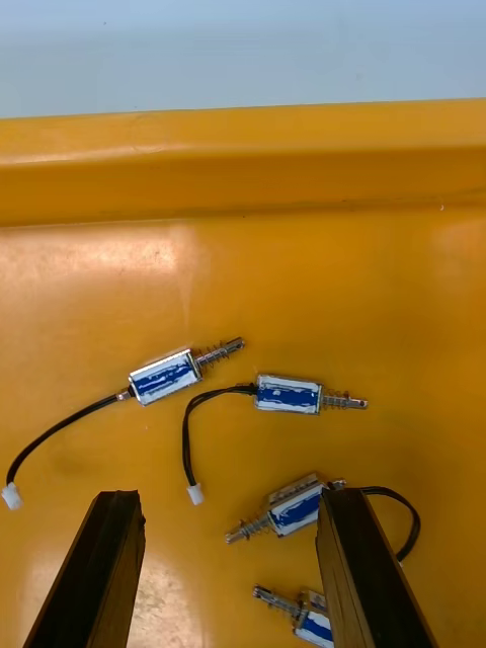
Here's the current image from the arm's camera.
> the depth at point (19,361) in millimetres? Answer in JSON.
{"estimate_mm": 188}
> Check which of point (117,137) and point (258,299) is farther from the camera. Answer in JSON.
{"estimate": "point (258,299)"}
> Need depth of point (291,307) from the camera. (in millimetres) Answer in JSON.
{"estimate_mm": 190}
